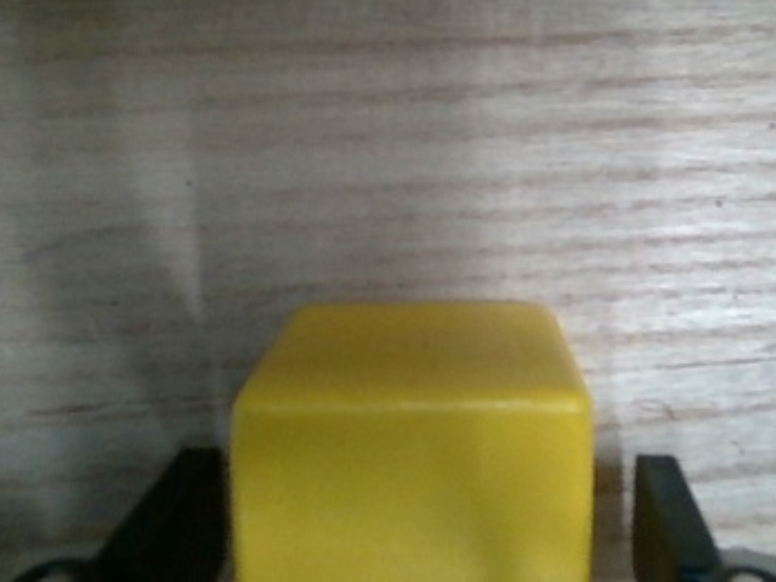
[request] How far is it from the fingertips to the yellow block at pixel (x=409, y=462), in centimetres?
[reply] 5
